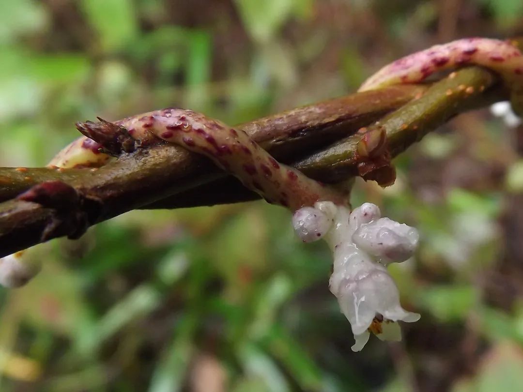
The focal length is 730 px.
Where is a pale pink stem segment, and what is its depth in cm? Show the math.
Location: (233, 155)
Edge pixels: (118, 121), (342, 203)
Size in pixels = sqrt((342 - 118)^2 + (203 - 121)^2) = 239 px
True size ≈ 1.0 cm
Depth = focal length * true size / size in pixels = 730 * 1.0 / 239 = 3.1 cm
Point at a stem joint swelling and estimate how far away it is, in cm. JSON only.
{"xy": [63, 208], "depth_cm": 2.8}
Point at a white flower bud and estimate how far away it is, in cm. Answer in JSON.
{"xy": [362, 264], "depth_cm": 3.1}
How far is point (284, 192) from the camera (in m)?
0.032
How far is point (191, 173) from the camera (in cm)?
3.1
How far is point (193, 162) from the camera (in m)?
0.031
